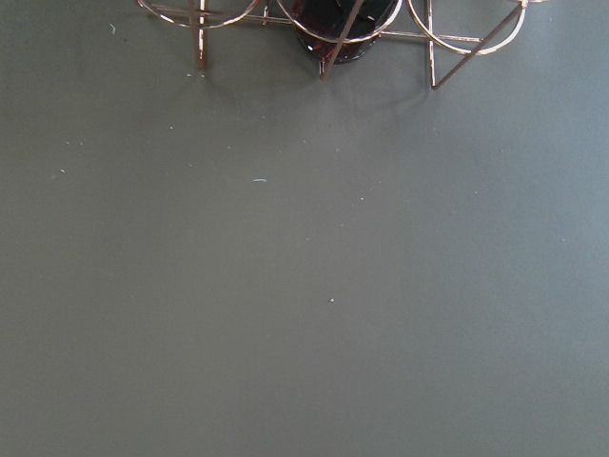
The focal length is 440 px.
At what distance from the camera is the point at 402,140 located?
343 millimetres

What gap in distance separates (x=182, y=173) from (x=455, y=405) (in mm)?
261

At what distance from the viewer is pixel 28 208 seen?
0.962 feet

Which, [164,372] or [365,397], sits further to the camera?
[365,397]

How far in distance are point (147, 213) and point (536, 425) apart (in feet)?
1.080

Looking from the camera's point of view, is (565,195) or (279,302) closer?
(279,302)

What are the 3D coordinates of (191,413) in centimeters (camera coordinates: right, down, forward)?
(-7.6, 12.3, 29.8)

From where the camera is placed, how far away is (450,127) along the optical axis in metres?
0.351

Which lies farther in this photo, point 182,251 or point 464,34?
point 464,34

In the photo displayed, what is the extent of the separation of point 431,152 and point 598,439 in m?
0.260

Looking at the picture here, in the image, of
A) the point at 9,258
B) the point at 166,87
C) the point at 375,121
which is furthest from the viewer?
the point at 375,121

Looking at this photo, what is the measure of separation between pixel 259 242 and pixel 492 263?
18.1cm

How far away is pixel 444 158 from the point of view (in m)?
0.347

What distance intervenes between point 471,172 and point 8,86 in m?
0.341

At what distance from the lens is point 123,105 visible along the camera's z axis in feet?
1.019

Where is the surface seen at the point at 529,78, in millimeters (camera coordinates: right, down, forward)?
(187, -127, 368)

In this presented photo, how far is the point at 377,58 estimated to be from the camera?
0.347 meters

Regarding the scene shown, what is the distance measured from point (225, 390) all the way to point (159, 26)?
26.3 cm

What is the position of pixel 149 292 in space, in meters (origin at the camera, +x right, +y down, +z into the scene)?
(-0.105, 0.042, 0.301)

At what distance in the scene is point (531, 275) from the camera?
349mm

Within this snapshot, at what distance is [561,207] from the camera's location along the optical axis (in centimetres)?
36.0

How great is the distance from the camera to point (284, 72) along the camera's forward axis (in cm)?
33.3

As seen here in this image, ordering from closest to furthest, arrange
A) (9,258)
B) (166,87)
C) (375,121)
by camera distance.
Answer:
(9,258), (166,87), (375,121)
